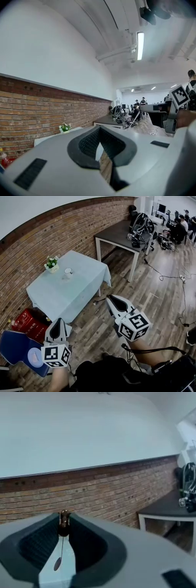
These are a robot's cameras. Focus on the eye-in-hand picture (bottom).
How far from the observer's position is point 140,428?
59.56 inches

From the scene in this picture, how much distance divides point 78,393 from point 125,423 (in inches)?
35.35

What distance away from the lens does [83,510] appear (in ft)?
3.625

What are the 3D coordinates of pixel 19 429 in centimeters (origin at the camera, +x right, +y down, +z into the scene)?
(-80.4, -63.1, 69.4)

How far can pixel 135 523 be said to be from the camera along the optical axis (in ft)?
4.646

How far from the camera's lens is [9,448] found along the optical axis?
2.130 feet

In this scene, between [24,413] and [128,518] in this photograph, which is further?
[128,518]

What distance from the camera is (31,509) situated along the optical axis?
0.856m

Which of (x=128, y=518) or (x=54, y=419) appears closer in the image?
(x=54, y=419)

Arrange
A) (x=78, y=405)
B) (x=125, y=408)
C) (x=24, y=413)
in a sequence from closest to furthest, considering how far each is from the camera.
1. (x=24, y=413)
2. (x=78, y=405)
3. (x=125, y=408)

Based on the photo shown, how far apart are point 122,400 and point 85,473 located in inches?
63.98

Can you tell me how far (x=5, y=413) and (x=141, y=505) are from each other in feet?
7.234

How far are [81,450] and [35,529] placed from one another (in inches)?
41.36

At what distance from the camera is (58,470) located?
876mm

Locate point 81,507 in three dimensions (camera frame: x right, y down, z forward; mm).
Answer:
(-178, 196, 1094)

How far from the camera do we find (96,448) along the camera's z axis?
1083mm

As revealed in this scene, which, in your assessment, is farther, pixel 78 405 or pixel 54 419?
pixel 78 405

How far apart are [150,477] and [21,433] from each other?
193.8cm

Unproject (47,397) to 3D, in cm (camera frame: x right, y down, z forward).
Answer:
(-60.8, -125.3, 84.2)

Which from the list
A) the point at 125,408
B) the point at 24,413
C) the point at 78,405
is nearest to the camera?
the point at 24,413

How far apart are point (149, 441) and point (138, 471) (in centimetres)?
57.5

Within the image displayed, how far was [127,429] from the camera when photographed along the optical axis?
136.3cm

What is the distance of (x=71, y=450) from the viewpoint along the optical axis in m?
0.951
